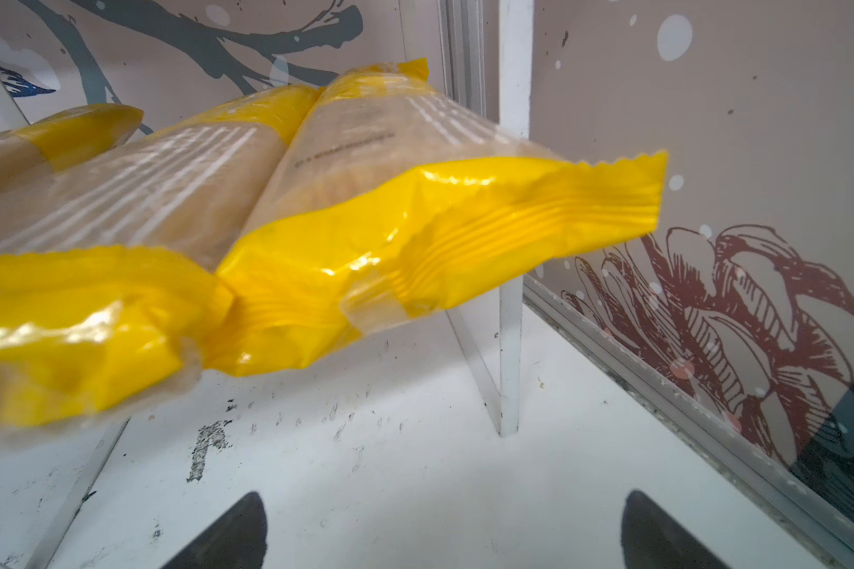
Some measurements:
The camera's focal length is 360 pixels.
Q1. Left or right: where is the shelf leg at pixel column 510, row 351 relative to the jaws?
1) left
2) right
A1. 2

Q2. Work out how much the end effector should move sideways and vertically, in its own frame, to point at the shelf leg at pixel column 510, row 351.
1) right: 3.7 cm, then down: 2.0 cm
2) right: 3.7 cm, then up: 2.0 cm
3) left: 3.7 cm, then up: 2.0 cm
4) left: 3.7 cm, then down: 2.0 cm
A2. 1

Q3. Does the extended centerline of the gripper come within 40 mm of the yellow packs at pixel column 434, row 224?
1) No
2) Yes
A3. 1

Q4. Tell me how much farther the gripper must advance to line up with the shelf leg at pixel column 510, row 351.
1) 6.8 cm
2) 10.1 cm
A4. 2

